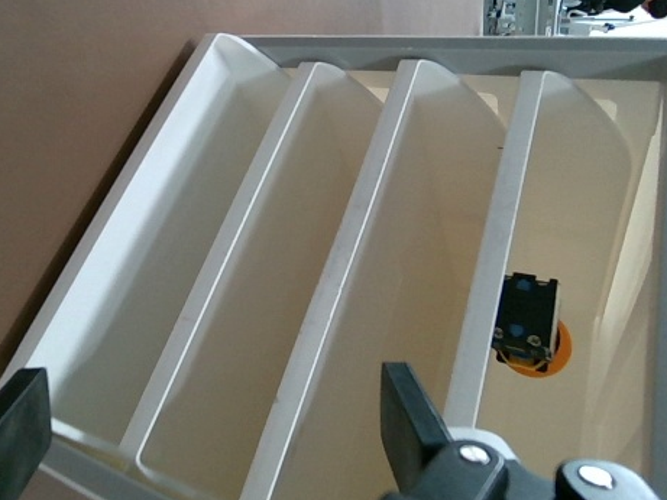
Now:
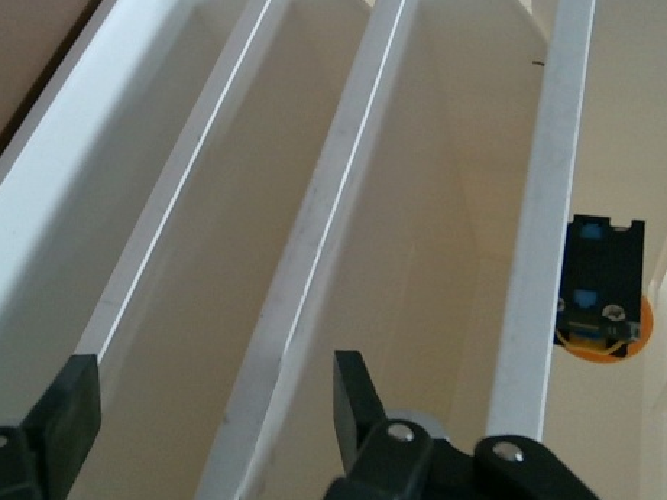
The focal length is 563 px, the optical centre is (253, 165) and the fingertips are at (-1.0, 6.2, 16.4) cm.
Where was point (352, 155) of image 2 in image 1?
[364, 223]
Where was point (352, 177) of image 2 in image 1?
[363, 237]
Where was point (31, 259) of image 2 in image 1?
[118, 283]
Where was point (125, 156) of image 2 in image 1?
[183, 204]
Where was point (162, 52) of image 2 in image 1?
[213, 122]
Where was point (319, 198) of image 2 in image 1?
[340, 253]
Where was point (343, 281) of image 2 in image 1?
[354, 310]
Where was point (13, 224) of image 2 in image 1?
[109, 257]
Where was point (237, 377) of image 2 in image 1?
[284, 374]
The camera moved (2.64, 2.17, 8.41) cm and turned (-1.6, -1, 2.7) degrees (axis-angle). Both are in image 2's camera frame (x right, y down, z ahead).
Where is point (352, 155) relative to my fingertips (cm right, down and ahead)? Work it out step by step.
In image 1: (364, 223)
Lens distortion: small
Corrected for the turn = (364, 223) rotated by (1.6, 1, -2.7) degrees = (376, 202)
Disparity in y = 202 - 155 = 47 px
Pixels from centre = 202 - 165 = 37 px
Depth = (focal length * move down - pixels from centre * move ahead) / disparity = (563 * 2.17 - 37 * 8.41) / 47 = (1221.71 - 311.17) / 47 = 910.54 / 47 = 19.4 cm
Right of the camera = (x - centre x) * depth / focal length = (352 - 253) * 19.4 / 563 = 3.4 cm
Down from the camera = (y - centre y) * depth / focal length = (155 - 165) * 19.4 / 563 = -0.3 cm
From the fingertips = (right, down, depth) - fingertips = (3.4, -0.3, 19.4) - (-1.0, 6.2, 16.4) = (4.4, -6.5, 3.0) cm
Between the fingers? no
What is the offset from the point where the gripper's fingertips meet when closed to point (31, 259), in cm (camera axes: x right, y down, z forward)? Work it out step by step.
In image 1: (118, 283)
Lens distortion: small
Corrected for the turn = (118, 283) rotated by (1.6, 1, -2.7) degrees = (134, 272)
Disparity in x = 134 - 31 = 103 px
Pixels from centre = 134 - 253 = -119 px
Depth = (focal length * move right - pixels from centre * move ahead) / disparity = (563 * 2.64 - (-119) * 8.41) / 103 = (1486.32 - (-1000.79)) / 103 = 2487.11 / 103 = 24.1 cm
Right of the camera = (x - centre x) * depth / focal length = (31 - 253) * 24.1 / 563 = -9.5 cm
Down from the camera = (y - centre y) * depth / focal length = (259 - 165) * 24.1 / 563 = 4.0 cm
From the fingertips = (right, down, depth) - fingertips = (-9.5, 4.0, 24.1) - (-1.0, 6.2, 16.4) = (-8.5, -2.2, 7.7) cm
Between the fingers? no
